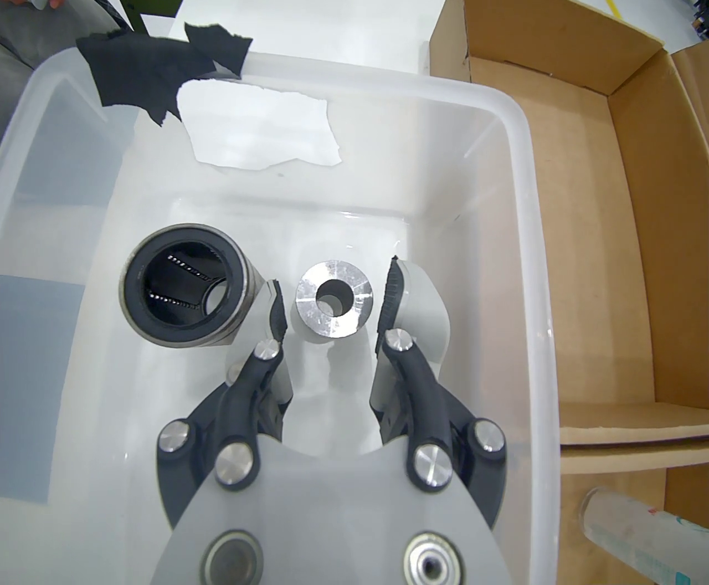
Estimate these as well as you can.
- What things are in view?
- Gripper, plastic bin, two hollow cylindrical parts, cardboard boxes, torn white and black pieces, a clear cylindrical container
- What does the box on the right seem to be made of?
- It seems to be made of cardboard.
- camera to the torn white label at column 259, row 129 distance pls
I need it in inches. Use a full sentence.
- The distance between the lens and the torn white label at column 259, row 129 is 5.0 inches.
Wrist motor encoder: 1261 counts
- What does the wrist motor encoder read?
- 1261 counts
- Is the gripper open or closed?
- The gripper is open.
